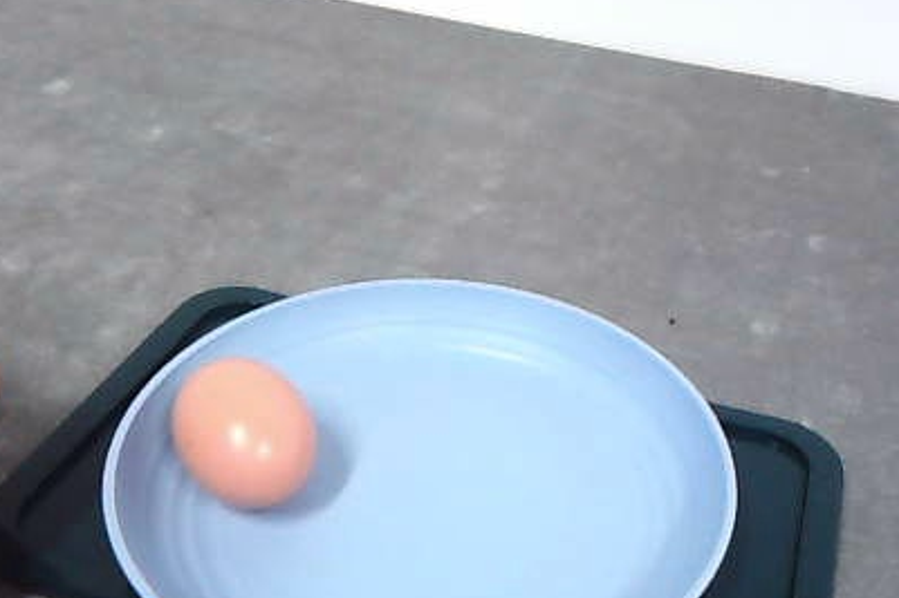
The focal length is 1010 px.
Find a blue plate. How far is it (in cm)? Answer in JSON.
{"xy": [523, 480], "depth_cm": 34.8}
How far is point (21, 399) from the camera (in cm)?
37.4
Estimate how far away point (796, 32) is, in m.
0.63
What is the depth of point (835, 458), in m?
0.37
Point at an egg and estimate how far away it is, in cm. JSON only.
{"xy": [245, 433], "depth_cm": 30.7}
